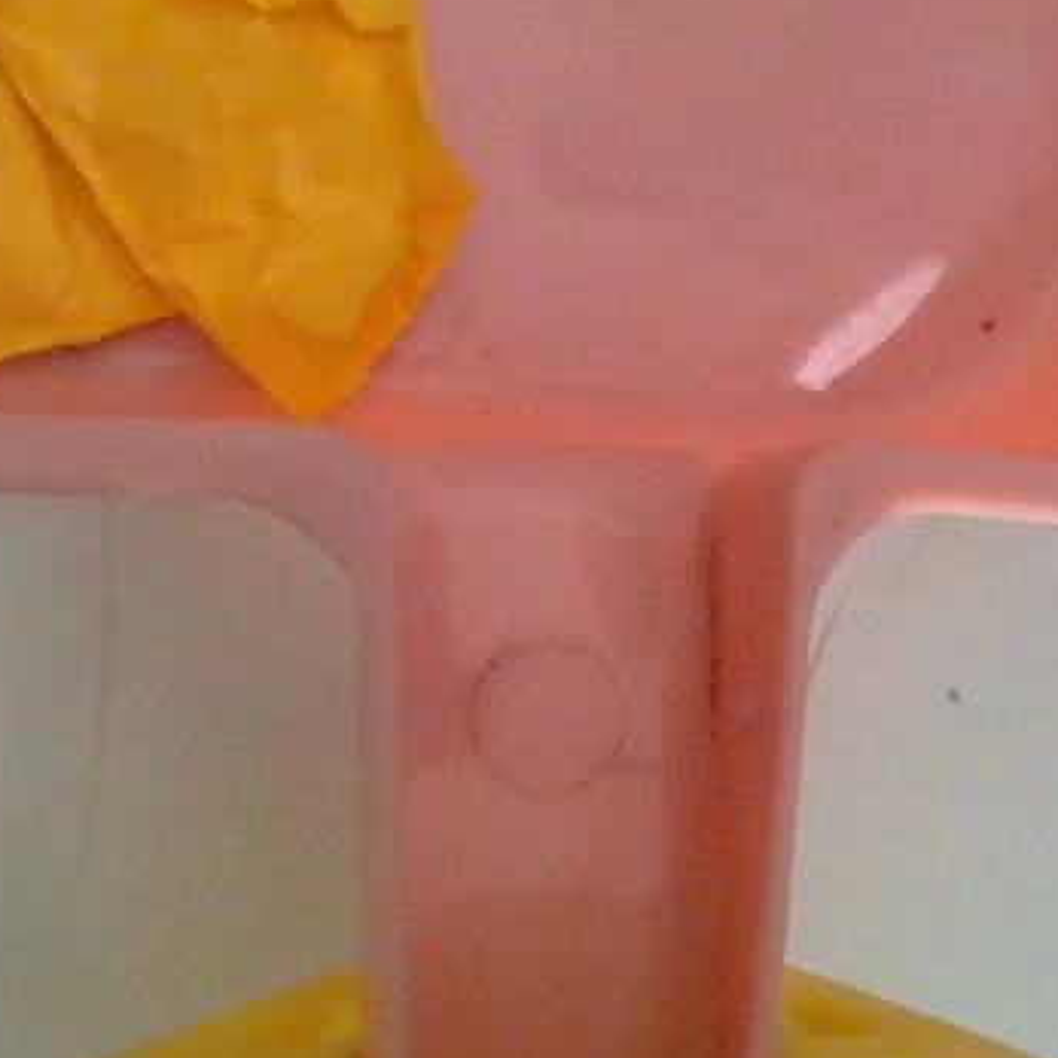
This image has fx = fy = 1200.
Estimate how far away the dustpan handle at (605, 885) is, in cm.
7.1
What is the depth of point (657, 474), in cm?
7.3
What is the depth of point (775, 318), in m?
0.109
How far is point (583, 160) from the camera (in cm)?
10.5
